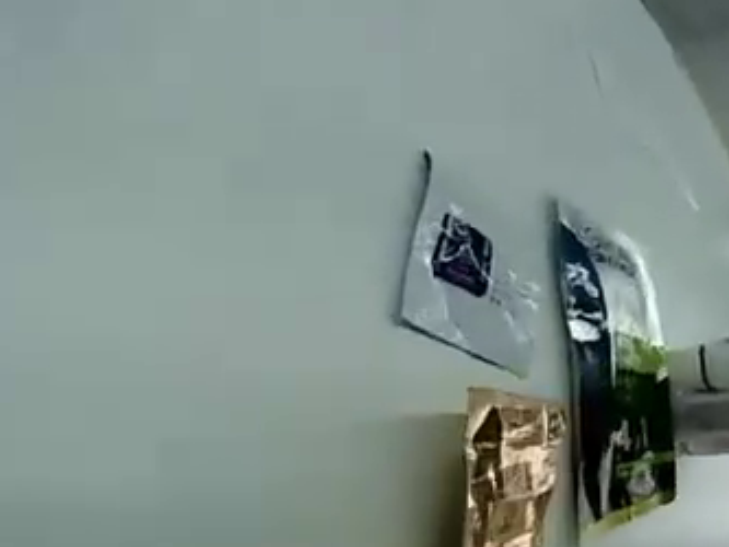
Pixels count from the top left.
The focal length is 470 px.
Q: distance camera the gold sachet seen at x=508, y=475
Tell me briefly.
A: Looks like 118 mm.
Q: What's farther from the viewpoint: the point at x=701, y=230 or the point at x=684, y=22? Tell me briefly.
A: My answer is the point at x=684, y=22.
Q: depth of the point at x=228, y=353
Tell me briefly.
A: It's roughly 99 mm from the lens.
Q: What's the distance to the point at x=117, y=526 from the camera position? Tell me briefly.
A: 73 mm or so.
